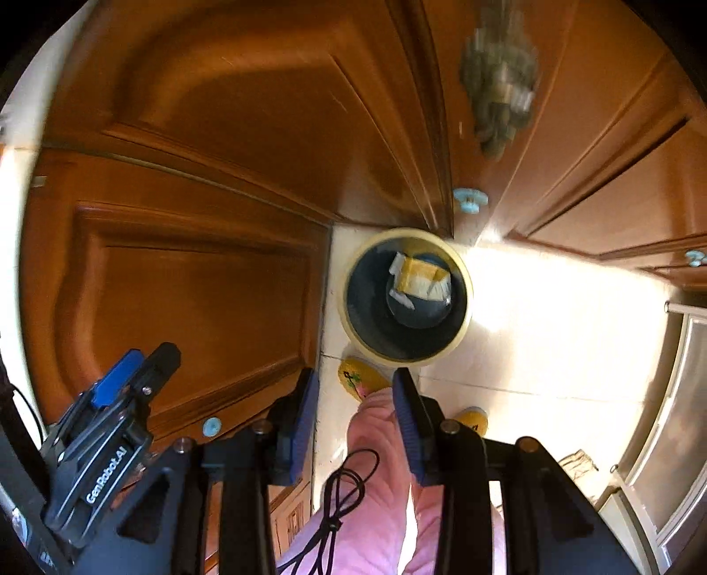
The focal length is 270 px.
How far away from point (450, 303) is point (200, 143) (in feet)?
1.991

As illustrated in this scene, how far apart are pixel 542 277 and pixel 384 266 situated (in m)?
0.407

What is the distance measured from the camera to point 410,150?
0.186 metres

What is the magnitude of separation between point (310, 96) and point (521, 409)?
79.3 cm

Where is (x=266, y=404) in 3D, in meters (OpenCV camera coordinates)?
(-0.185, 0.213, 0.523)

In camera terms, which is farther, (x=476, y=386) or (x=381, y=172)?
(x=476, y=386)

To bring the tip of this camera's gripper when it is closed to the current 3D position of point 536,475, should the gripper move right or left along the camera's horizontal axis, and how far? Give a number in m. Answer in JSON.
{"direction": "right", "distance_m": 0.050}

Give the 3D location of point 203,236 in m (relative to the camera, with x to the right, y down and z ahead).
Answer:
(-0.212, -0.094, 0.332)

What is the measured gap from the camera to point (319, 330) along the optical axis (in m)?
0.732

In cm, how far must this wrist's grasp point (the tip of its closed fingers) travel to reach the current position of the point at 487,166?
17.6

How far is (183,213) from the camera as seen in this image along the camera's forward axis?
0.287 metres

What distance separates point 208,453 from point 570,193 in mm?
341

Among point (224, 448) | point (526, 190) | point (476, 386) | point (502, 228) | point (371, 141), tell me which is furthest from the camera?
point (476, 386)

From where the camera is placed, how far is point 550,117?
0.086 m

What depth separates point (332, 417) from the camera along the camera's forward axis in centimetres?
79.7

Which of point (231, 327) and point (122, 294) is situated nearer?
point (122, 294)

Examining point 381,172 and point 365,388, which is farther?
point 365,388

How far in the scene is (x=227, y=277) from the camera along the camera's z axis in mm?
392

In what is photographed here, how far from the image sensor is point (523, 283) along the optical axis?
57.5cm

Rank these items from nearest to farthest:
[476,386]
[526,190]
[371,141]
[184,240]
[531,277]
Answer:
[371,141] → [526,190] → [184,240] → [531,277] → [476,386]

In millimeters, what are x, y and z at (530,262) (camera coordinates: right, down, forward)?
(438, -101, 562)

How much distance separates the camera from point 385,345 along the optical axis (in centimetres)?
53.5

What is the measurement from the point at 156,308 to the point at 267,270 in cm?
23.8

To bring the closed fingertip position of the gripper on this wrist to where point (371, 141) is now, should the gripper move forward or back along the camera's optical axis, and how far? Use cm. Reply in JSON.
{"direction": "forward", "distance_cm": 5.3}

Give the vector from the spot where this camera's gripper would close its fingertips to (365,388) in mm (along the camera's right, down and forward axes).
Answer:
(28, 186, 553)

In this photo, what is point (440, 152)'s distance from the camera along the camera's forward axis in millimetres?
177

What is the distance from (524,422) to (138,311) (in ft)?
2.863
